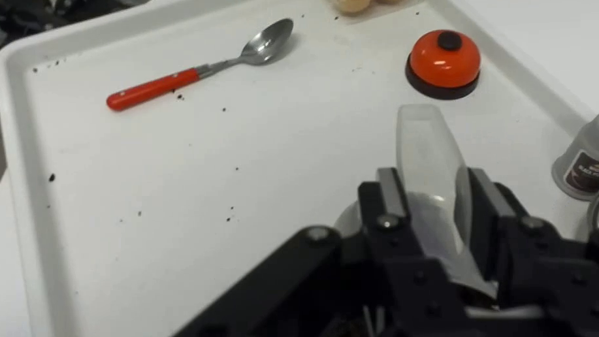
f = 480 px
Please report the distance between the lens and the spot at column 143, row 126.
454mm
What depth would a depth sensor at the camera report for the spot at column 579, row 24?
491mm
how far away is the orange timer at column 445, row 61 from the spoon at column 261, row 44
181mm
